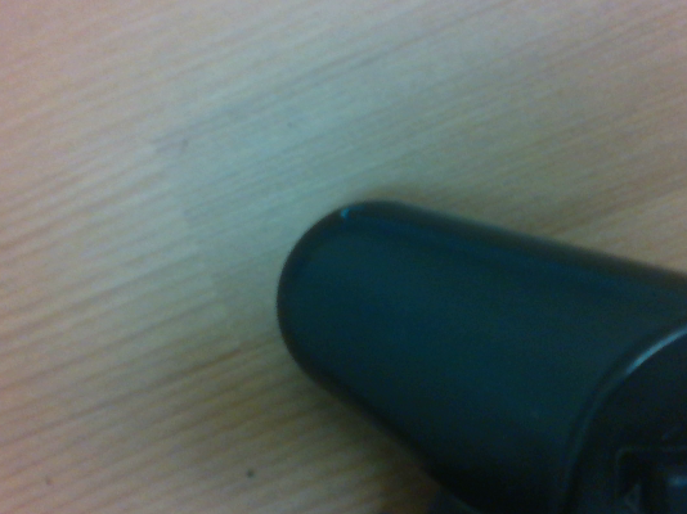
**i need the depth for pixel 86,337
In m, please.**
0.145 meters

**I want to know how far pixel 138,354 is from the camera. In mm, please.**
145 millimeters

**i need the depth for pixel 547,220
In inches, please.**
5.6 inches

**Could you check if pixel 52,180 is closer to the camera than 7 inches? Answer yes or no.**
yes

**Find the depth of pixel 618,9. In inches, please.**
5.5 inches

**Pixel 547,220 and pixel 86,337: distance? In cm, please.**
8.7 centimeters

